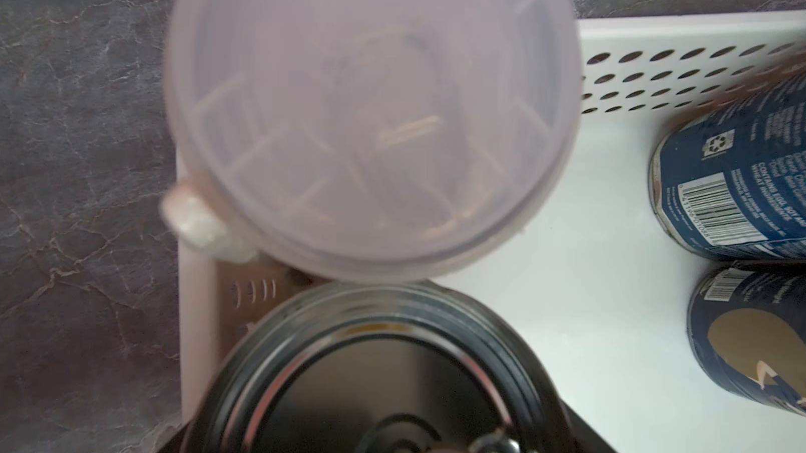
Measure the sideways offset of the blue-labelled can seen at 776,333 from the jaws. No need to be exact. -> Right 7 in.
Robot self-check: advance 4.3 in in gripper direction; still short of the blue-labelled can seen at 776,333? (Y/N) -> N.
